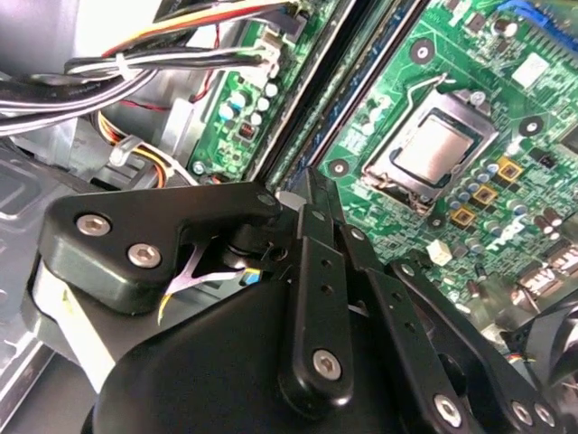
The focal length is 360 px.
What width must the gripper clear to close on the processor socket at [424, 155]?
Answer:
Approx. 5.9 centimetres
The processor socket at [424, 155] is how far from the camera?
Answer:
Approx. 20.2 centimetres
